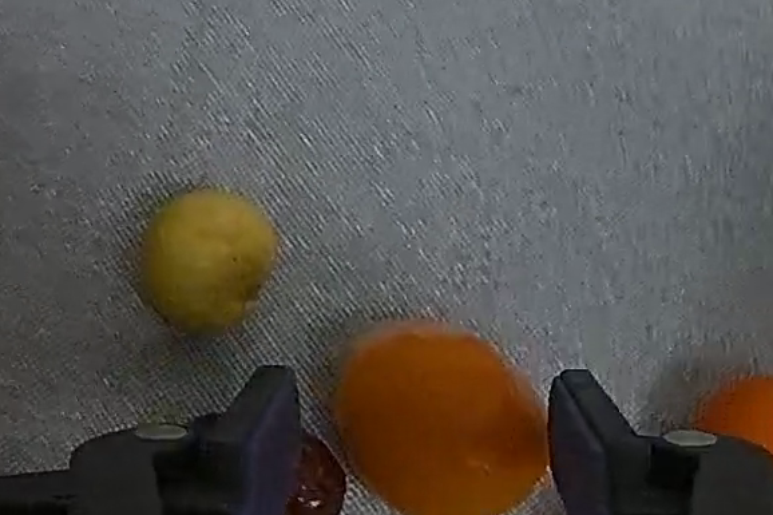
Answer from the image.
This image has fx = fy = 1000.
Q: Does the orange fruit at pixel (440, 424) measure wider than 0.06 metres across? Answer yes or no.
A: no
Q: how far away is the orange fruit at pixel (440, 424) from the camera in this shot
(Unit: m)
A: 0.169
